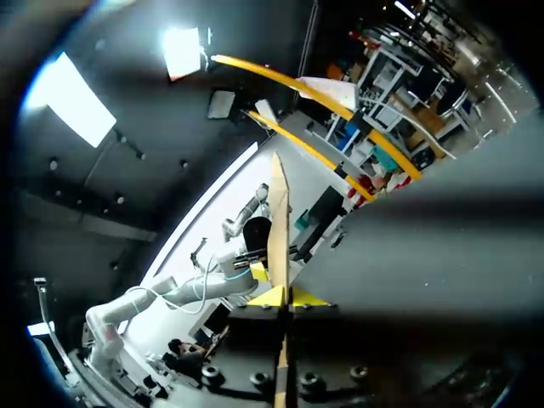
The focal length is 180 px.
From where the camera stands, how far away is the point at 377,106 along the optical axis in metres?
1.888

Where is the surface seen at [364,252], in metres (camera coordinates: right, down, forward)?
(0.193, 0.083, 0.394)

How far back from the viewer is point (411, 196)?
13.46 inches

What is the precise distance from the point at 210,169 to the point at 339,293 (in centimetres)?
373.3

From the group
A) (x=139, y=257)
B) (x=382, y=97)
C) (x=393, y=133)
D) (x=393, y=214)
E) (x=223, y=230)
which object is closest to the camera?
(x=393, y=214)

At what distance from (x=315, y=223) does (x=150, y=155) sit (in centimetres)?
253.6

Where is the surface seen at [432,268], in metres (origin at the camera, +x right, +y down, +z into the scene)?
(0.193, 0.065, 0.166)

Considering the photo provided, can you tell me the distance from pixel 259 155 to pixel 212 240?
195.7 centimetres

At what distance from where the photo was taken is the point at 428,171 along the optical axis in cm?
162.7

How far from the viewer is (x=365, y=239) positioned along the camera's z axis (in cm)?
44.4

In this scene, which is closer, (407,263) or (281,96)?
(407,263)

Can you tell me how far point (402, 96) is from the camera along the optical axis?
4.744 ft

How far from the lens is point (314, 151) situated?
100.8 centimetres

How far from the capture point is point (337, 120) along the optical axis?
2.579m

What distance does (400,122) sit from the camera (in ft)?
6.433

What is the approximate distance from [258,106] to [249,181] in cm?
251.3

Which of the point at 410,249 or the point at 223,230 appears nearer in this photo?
the point at 410,249
